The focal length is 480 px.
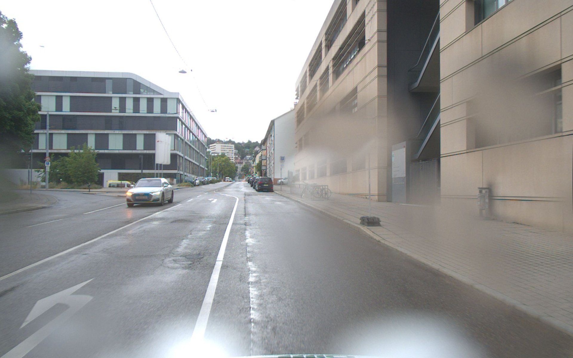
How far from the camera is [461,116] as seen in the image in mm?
18354

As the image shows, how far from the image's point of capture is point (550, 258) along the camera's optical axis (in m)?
8.90

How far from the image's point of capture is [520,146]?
47.2 feet

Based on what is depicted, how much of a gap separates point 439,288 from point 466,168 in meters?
12.1

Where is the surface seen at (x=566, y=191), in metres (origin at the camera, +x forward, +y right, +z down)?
(12.39, 7.08, 0.38)

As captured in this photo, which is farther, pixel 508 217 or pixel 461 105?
pixel 461 105

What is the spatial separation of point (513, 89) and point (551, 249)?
745 centimetres

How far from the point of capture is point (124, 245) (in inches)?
434

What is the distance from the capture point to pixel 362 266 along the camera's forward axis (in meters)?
8.43

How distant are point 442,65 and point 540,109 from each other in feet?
20.9

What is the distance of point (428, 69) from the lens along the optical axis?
28866mm

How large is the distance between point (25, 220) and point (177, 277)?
44.9 feet

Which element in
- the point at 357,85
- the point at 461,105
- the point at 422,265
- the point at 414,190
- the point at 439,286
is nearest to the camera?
the point at 439,286

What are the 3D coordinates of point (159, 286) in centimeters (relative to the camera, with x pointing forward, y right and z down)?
(680, -186, 149)

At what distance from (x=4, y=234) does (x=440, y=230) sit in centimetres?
1231

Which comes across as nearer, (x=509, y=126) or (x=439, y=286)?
(x=439, y=286)

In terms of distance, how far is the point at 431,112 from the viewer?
32244mm

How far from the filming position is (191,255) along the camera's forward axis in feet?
31.3

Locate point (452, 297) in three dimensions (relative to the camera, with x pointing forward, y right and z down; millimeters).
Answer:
(6399, 2145, 1539)

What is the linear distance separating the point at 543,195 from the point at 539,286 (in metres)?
7.43

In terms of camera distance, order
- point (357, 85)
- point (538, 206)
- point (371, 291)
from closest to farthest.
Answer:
point (371, 291) < point (538, 206) < point (357, 85)

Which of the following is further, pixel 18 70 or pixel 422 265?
pixel 18 70

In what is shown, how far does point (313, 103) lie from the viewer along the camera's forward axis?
62.3 metres
